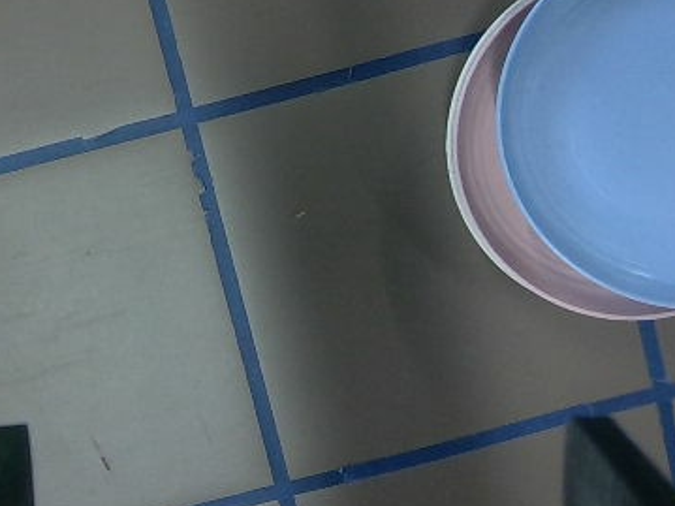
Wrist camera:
Starting from the current fingertip position, how should the arm move in the gripper frame to reach the blue plate at <660, 85>? Give it in centimeters.
24.3 cm to the right, 4.2 cm up, 36.5 cm forward.
Would a 20 cm advance of the TCP along its approach vector fall short of the pink plate at <493, 217>? (Y/N)
Y.
Say whether the pink plate at <493, 217> is left of the gripper. (Y/N)
N.
